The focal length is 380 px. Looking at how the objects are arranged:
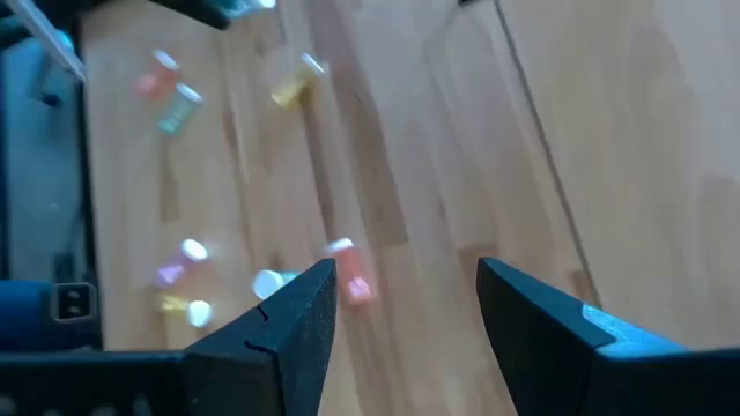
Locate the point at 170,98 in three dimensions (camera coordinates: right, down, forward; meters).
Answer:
(-0.273, -0.145, 0.489)

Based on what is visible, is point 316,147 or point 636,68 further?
point 316,147

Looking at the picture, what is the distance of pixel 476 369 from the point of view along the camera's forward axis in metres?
0.352

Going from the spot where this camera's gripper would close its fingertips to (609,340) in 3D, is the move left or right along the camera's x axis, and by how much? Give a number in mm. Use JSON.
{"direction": "right", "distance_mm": 27}

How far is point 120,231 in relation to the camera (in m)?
0.477

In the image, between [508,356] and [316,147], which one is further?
[316,147]

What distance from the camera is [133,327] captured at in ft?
1.481

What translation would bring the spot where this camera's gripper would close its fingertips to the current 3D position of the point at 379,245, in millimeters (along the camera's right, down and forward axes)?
(-9, 20, 282)

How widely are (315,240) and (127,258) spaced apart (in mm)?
255

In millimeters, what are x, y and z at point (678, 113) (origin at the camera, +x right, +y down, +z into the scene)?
(170, -54, 210)

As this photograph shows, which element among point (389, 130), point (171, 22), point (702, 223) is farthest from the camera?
point (171, 22)

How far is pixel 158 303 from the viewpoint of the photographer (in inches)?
17.59

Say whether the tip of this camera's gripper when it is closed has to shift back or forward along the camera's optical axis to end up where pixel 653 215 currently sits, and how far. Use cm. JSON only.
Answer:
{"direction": "forward", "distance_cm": 9.4}

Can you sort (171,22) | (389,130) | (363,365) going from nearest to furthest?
(363,365) → (389,130) → (171,22)

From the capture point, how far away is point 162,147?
48.1 centimetres

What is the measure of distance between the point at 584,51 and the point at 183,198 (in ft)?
1.452

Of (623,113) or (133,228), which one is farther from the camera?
(133,228)

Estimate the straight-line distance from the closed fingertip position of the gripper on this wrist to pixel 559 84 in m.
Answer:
0.179

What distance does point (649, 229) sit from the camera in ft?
0.666

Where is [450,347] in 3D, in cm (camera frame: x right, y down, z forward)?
(7.0, 13.3, 36.1)

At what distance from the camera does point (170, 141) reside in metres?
0.479

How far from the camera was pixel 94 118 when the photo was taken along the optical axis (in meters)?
0.519

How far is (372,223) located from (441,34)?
220 millimetres

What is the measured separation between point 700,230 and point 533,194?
0.550 ft

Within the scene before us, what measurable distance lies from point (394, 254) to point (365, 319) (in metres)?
0.073

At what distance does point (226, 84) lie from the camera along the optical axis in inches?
18.53

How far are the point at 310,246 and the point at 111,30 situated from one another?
1.479 feet
